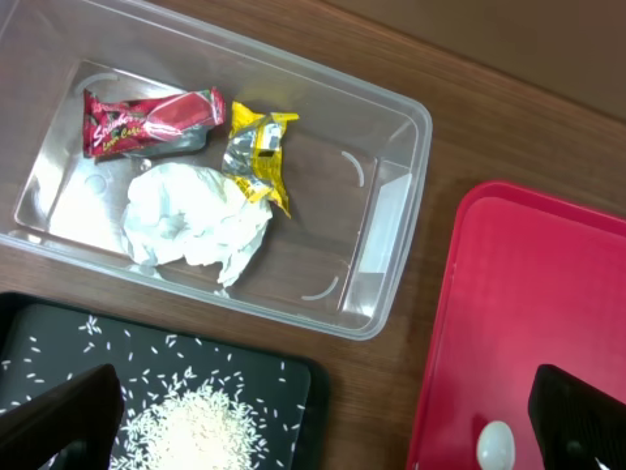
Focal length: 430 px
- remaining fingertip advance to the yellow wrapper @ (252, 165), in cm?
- About 26.9 cm
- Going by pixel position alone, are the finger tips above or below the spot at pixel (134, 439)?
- Above
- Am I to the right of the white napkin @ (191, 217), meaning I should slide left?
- Yes
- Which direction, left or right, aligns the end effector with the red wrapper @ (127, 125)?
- Left
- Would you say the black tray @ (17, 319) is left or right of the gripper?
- Left
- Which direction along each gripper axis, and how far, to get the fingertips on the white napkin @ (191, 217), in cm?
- Left: 11.5 cm, down: 6.9 cm, forward: 25.1 cm
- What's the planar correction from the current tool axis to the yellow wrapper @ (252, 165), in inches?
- Left: 2.5 in, down: 1.2 in
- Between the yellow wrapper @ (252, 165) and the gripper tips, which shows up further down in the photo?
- The gripper tips
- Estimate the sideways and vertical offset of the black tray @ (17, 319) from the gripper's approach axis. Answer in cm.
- Left: 25.3 cm, down: 13.9 cm
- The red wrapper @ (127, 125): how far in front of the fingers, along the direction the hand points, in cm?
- About 28.1 cm
